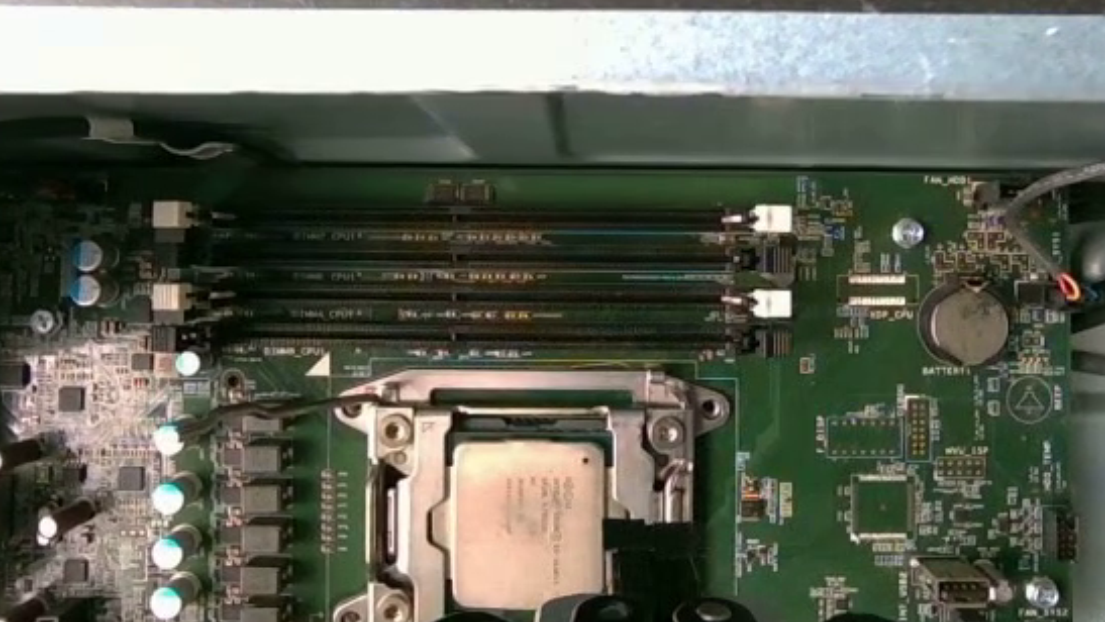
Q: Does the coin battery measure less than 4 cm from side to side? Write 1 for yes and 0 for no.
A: 1
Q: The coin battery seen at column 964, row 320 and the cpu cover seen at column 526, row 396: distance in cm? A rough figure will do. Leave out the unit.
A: 11
